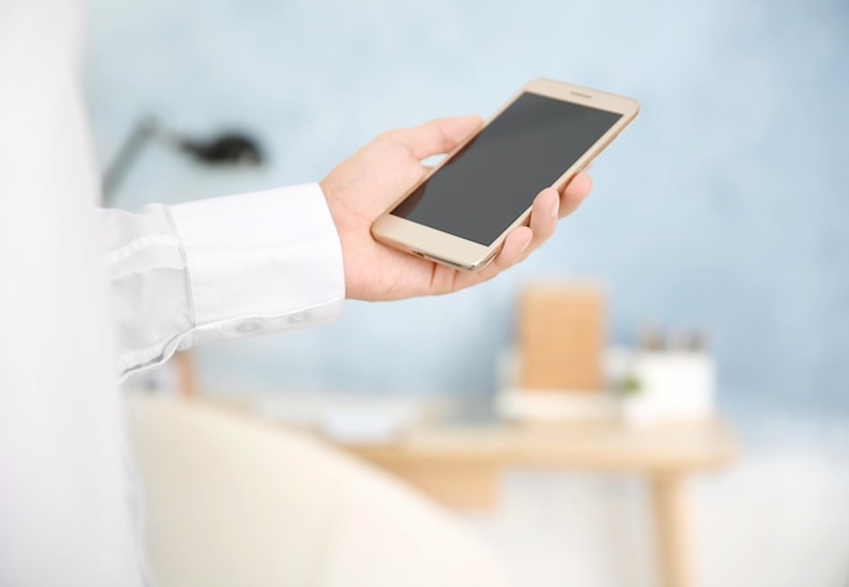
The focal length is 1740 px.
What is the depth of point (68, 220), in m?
1.357
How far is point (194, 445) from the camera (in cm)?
220.7
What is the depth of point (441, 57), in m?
3.187
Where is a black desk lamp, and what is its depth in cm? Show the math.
Pixel: (194, 148)
Edges: (110, 163), (258, 144)
Size in pixels = sqrt((258 - 110)**2 + (163 - 144)**2) = 149 px
Physical size ~ 28.3 cm
Depth = focal length * physical size / size in pixels = 1740 * 28.3 / 149 = 330.5 cm
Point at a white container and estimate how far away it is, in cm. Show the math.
Pixel: (670, 388)
Edges: (623, 400), (715, 376)
Size in pixels = sqrt((715 - 623)**2 + (400 - 376)**2) = 95 px
Physical size ~ 17.2 cm
Depth = focal length * physical size / size in pixels = 1740 * 17.2 / 95 = 315.0 cm
